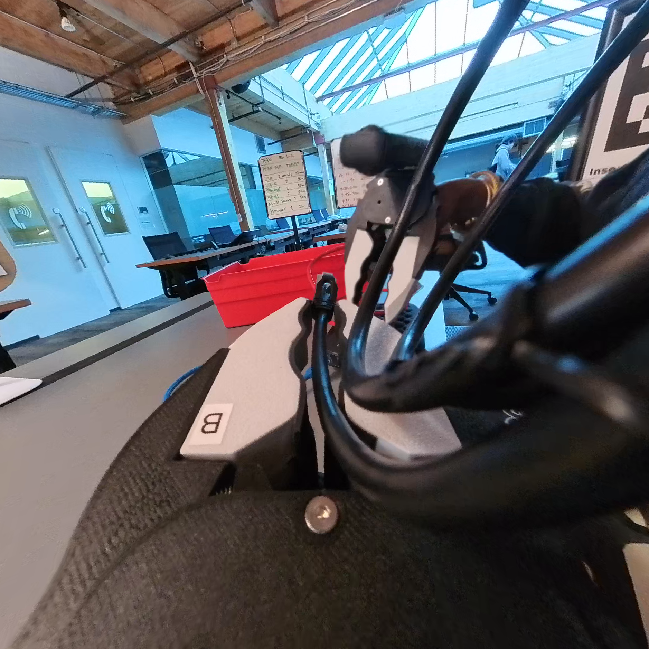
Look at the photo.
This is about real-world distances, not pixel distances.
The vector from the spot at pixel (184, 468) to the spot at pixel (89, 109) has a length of 6.29 m.
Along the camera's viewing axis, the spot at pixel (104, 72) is 3.96 m out.
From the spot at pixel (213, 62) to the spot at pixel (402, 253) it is 5.36 m.
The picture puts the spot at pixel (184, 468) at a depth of 0.06 m.
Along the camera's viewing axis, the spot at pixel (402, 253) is 0.28 m out.
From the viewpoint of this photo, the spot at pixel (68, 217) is 4.00 m away.
